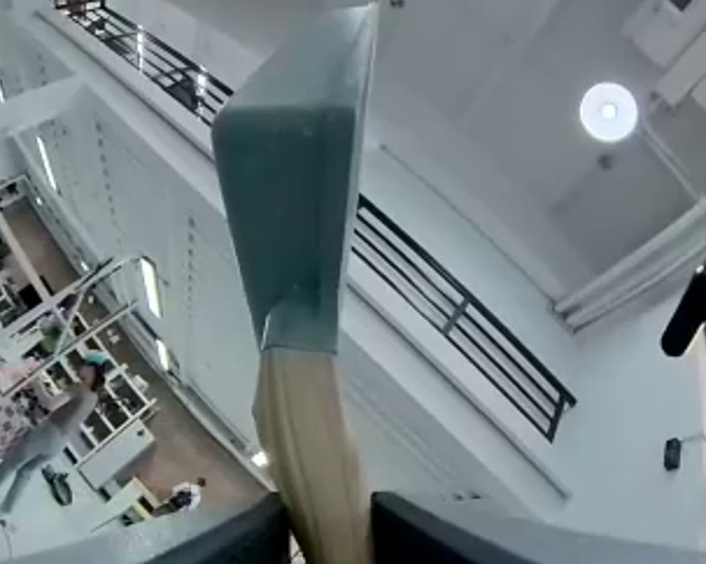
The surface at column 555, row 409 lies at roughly 2.70 metres from the camera.
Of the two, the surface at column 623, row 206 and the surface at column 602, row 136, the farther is the surface at column 623, row 206.
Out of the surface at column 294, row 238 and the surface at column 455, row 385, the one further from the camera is the surface at column 455, row 385.
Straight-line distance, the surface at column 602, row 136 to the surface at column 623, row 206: 1.03 metres.
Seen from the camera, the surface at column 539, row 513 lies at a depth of 2.01 metres.
